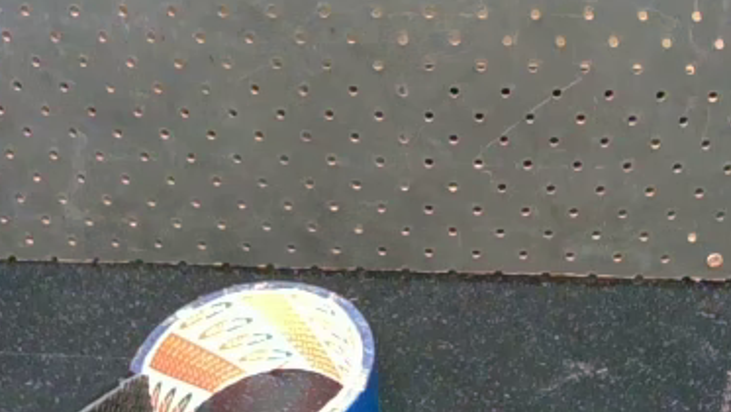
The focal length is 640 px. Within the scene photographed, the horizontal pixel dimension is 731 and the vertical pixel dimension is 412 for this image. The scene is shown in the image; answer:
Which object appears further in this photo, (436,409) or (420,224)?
(420,224)

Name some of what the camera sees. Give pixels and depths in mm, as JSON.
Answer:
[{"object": "pegboard", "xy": [461, 59], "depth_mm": 306}, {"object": "blue tape roll", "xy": [261, 401], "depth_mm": 296}]

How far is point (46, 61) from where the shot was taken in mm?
351

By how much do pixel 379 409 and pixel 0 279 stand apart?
23.9 centimetres

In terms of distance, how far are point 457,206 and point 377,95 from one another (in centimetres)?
7.2

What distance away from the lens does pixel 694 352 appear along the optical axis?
0.293 m

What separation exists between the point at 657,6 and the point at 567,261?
13.8 centimetres

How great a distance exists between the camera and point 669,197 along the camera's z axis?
31.3 centimetres

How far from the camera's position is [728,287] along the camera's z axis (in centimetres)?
32.5

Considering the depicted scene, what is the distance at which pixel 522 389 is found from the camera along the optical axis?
0.285 meters

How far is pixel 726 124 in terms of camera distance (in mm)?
292

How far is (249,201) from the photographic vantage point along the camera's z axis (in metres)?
0.360

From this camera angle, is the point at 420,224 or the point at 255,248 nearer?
the point at 420,224

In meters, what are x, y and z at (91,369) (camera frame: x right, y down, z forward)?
(-0.128, 0.077, 0.321)

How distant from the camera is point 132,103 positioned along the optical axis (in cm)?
35.1

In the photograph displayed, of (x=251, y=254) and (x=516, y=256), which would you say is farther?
(x=251, y=254)

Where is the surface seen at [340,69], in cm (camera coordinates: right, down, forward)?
(-1.2, -6.8, 32.1)

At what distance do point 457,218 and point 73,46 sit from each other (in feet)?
0.714
